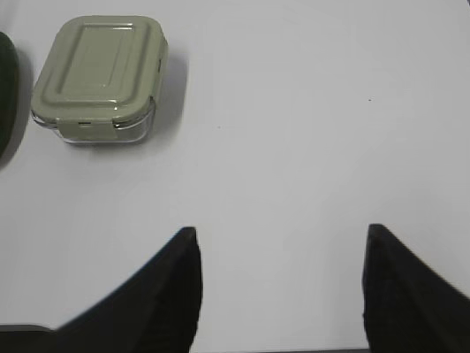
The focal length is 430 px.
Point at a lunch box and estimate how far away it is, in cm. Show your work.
Location: (100, 75)
Edges: (44, 66), (159, 90)
Span in the image = √((159 - 44)² + (90 - 66)²) = 117 px
Physical span ≈ 10.1 cm
Depth = focal length × physical span / span in the image = 430 × 10.1 / 117 = 37.1 cm
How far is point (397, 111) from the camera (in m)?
0.468
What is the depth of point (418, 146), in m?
0.440
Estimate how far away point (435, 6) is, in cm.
58.3
